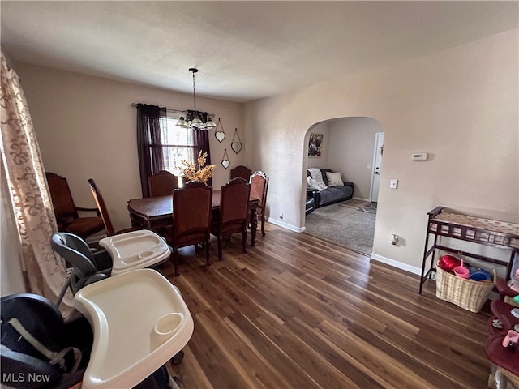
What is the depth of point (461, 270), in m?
2.10
